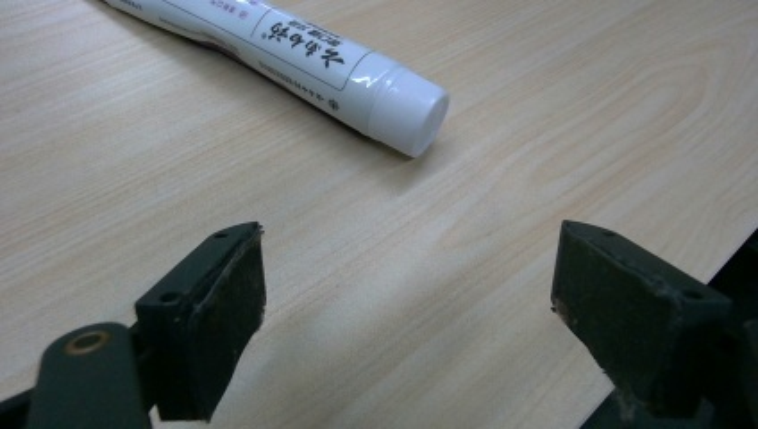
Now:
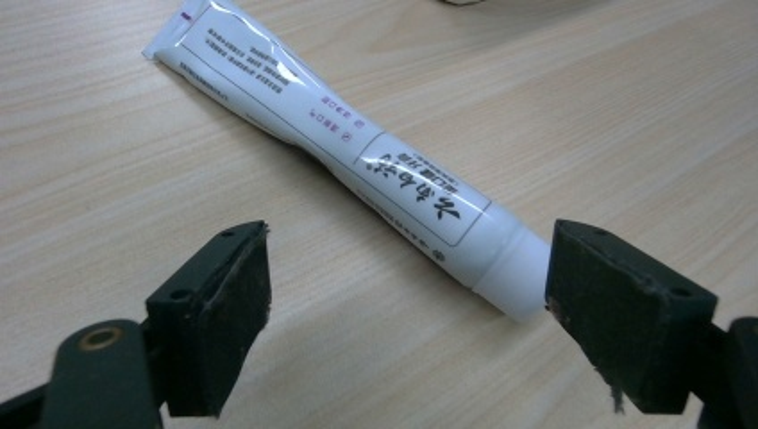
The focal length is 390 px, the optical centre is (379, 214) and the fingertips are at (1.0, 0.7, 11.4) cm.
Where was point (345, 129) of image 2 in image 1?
[241, 8]
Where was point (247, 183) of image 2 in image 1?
[168, 80]
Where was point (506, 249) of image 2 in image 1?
[386, 84]
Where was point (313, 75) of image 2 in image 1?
out of view
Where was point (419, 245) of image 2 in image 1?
[316, 102]
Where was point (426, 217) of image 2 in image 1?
[316, 68]
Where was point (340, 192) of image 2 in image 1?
[253, 79]
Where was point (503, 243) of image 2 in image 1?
[382, 80]
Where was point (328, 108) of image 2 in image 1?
out of view
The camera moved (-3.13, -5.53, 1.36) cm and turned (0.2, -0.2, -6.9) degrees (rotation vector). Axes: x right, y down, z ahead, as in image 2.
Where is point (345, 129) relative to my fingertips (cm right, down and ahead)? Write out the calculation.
Same point in image 1: (241, 8)
Lens distortion: small
Without the rotation = (241, 8) rotated by (-0.2, 0.2, 6.9) degrees = (268, -5)
Shift in y = -5 − 129 = -134 px
Pixels from centre = -5 − 214 = -219 px
Depth = (focal length × move down − pixels from centre × move ahead) / shift = (390 × (-5.53) − (-219) × 1.36) / (-134) = (-2156.7 − (-297.84)) / (-134) = -1858.86 / (-134) = 13.9 cm
Right of the camera = (x − centre x) × depth / focal length = (345 − 379) × 13.9 / 390 = -1.2 cm
Down from the camera = (y − centre y) × depth / focal length = (129 − 214) × 13.9 / 390 = -3.0 cm
Offset = (right, down, depth) − fingertips = (-1.2, -3.0, 13.9) − (1.0, 0.7, 11.4) = (-2.2, -3.7, 2.5) cm
Would the fingertips close on that exact spot? no
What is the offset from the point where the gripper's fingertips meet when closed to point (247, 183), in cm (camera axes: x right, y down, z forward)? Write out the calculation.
Same point in image 1: (168, 80)
Lens distortion: small
Without the rotation = (168, 80) rotated by (-0.2, 0.2, 6.9) degrees = (188, 58)
Shift in y = 58 − 183 = -125 px
Pixels from centre = 58 − 214 = -156 px
Depth = (focal length × move down − pixels from centre × move ahead) / shift = (390 × (-5.53) − (-156) × 1.36) / (-125) = (-2156.7 − (-212.16)) / (-125) = -1944.54 / (-125) = 15.6 cm
Right of the camera = (x − centre x) × depth / focal length = (247 − 379) × 15.6 / 390 = -5.3 cm
Down from the camera = (y − centre y) × depth / focal length = (183 − 214) × 15.6 / 390 = -1.2 cm
Offset = (right, down, depth) − fingertips = (-5.3, -1.2, 15.6) − (1.0, 0.7, 11.4) = (-6.3, -1.9, 4.2) cm
Would the fingertips close on that exact spot? no
